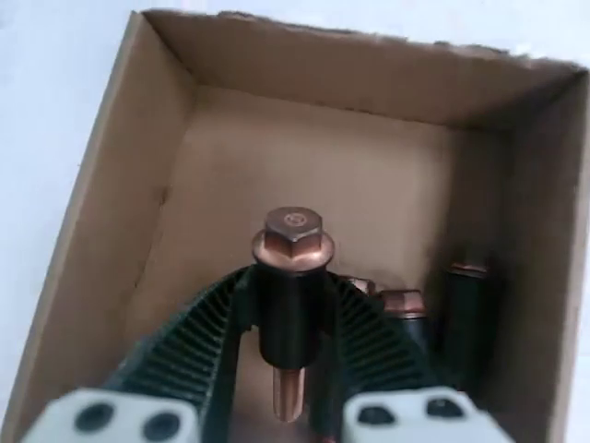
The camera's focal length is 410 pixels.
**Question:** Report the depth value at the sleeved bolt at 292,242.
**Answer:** 11.3 cm.

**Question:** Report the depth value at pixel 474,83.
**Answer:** 15.6 cm.

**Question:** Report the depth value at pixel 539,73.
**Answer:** 14.0 cm.

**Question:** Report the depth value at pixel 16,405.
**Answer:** 13.2 cm.

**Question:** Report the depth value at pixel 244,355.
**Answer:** 17.7 cm.

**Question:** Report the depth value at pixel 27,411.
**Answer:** 13.4 cm.

